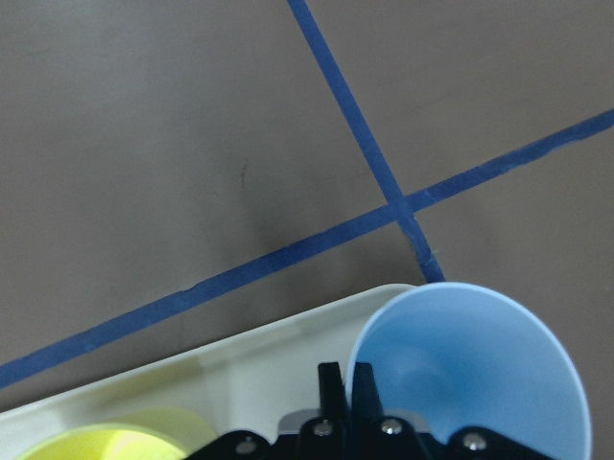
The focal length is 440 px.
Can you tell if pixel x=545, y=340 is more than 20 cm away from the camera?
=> no
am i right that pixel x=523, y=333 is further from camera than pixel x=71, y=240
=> no
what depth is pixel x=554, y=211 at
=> approximately 25.3 cm
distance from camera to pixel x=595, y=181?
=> approximately 26.0 cm
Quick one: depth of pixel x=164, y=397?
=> approximately 20.8 cm
